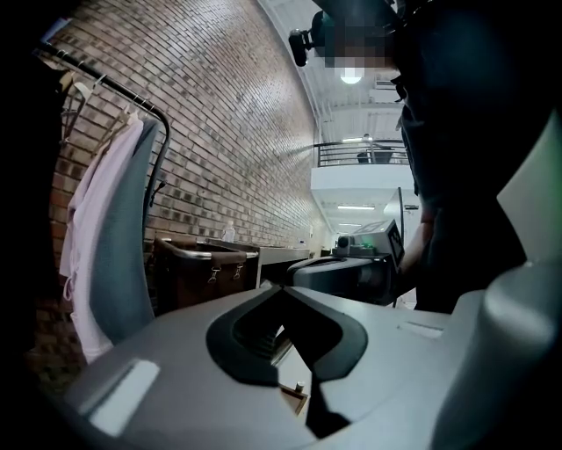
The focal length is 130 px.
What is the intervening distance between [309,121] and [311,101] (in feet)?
2.517

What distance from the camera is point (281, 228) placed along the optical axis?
1.795 metres

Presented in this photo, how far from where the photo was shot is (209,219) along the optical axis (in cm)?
81.5

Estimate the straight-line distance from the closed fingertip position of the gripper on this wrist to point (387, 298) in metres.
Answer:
0.150

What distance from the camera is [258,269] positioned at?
0.554 metres

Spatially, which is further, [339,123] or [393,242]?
[339,123]

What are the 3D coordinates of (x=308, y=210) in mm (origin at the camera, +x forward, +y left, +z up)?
(2990, -635, 307)

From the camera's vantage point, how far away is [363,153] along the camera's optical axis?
279.5 cm

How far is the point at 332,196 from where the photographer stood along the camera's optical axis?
10.806ft

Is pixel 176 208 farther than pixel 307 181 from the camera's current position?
No

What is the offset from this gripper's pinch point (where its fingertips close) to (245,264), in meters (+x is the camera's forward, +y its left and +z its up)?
(0.400, 0.150, -0.112)

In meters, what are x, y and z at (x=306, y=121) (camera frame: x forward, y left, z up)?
(2.627, -0.587, 2.394)

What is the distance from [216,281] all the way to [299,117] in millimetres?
3032

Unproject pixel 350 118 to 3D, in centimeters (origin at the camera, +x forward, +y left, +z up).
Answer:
(334.3, -227.4, 344.6)

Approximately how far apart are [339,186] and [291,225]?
61.09 inches

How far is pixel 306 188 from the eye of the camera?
279.6 cm

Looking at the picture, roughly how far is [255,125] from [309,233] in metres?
2.605

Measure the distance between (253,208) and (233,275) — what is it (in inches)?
33.51

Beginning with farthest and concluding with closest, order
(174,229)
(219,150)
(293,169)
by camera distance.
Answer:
(293,169), (219,150), (174,229)

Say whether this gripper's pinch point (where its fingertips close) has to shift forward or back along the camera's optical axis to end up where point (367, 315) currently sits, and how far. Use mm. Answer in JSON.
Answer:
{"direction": "back", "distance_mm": 61}

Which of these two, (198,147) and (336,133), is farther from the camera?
(336,133)

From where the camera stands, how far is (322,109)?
321.9cm

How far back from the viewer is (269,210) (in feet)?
4.875

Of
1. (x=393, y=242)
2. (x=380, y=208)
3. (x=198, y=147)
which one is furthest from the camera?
(x=380, y=208)

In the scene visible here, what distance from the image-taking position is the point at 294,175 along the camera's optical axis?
6.994 ft

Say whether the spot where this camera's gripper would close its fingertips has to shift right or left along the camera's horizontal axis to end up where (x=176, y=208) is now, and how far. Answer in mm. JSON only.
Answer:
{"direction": "left", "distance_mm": 579}

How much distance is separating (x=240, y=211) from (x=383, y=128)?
16.892 feet
